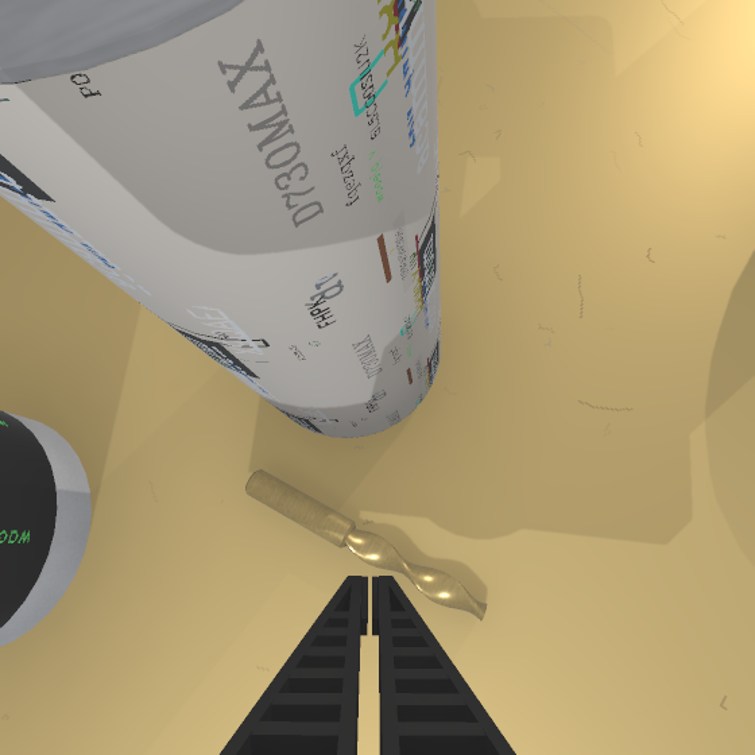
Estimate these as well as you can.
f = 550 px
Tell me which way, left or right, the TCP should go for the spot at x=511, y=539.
The spot at x=511, y=539? right.
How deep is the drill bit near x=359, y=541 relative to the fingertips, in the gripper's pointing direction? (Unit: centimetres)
About 2.0 cm, forward only.
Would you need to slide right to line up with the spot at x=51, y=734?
No
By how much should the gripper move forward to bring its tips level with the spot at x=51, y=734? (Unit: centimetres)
1.0 cm.
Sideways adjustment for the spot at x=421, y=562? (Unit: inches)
Roughly 0.5 in to the right.
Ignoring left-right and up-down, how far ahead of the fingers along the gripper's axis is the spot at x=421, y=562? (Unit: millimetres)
Looks like 21 mm.
